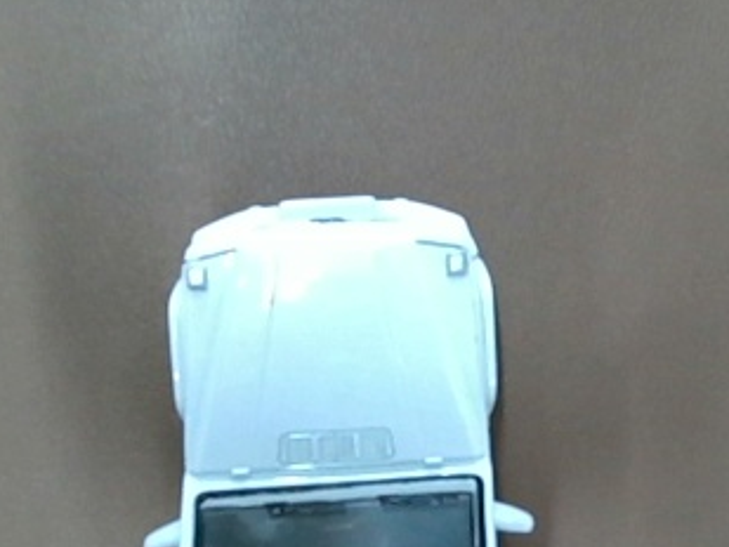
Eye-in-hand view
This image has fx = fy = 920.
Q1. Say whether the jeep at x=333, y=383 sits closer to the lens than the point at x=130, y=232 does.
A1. yes

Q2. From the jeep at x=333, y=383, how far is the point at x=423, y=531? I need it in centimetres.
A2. around 2.5 cm

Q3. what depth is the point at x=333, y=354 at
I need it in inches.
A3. around 5.2 in

